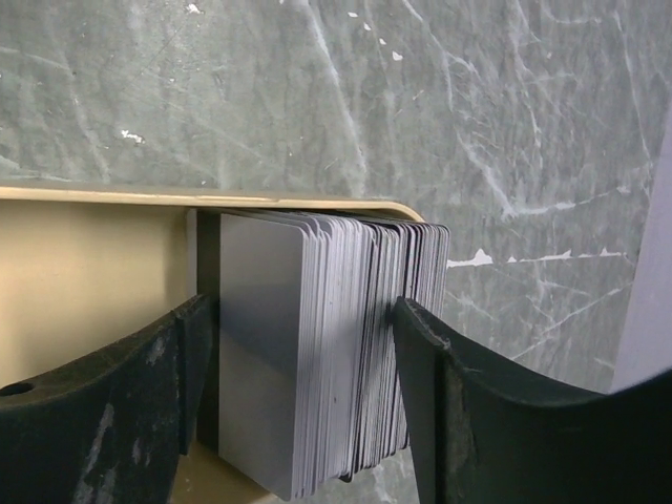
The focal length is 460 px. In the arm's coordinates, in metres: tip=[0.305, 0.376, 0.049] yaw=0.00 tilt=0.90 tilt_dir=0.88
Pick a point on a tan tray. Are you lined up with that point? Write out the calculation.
Tan tray: at (19, 272)
Going straight down, the gripper lands at: (302, 306)
Error right in the image ~ -0.073 m
Error up in the image ~ 0.017 m
Image right, in the arm's axes = (cos(yaw), sin(yaw)) = (cos(0.00), sin(0.00)) = (1.000, 0.000)
Image up, in the arm's axes = (-sin(yaw), cos(yaw)) = (0.000, 1.000)
Move = error right * image right + error up * image up = -0.073 * (1.000, 0.000) + 0.017 * (0.000, 1.000) = (-0.073, 0.017) m
New position = tip + move = (0.305, 0.376) + (-0.073, 0.017) = (0.232, 0.393) m
Distance to move = sqrt((-0.073)**2 + 0.017**2) = 0.075 m
Lined up (within 0.02 m)? 0.075 >= 0.02, so no
